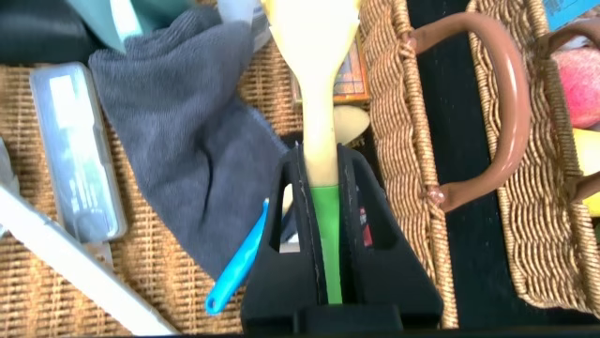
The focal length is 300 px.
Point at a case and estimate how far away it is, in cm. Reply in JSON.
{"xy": [81, 149], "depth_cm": 20.3}
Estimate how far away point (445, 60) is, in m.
0.294
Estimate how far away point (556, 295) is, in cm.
23.4
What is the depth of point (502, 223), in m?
0.272
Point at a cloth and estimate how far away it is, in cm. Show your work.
Location: (178, 141)
Endpoints: (159, 29), (249, 229)
Apparent size = √((249 − 159)² + (229 − 29)²) = 219 px
Actual size ≈ 12.8 cm
Depth = focal length × actual size ÷ apparent size = 300 × 12.8 ÷ 219 = 17.5 cm
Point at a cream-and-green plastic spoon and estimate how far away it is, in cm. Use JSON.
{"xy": [320, 112], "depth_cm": 10.9}
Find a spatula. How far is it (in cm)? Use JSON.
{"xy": [314, 56], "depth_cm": 10.3}
